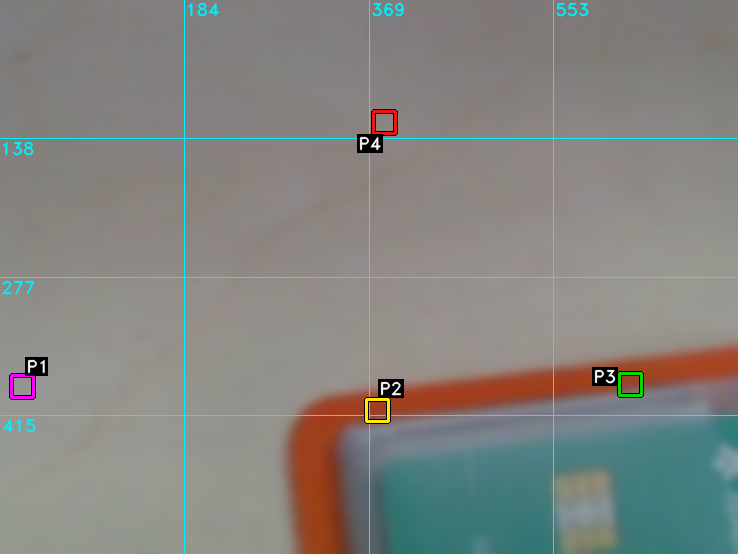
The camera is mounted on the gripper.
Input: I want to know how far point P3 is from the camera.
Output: approx. 129 mm
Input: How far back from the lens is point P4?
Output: approx. 131 mm
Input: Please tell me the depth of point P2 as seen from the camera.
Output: approx. 125 mm
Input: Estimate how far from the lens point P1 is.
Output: approx. 119 mm
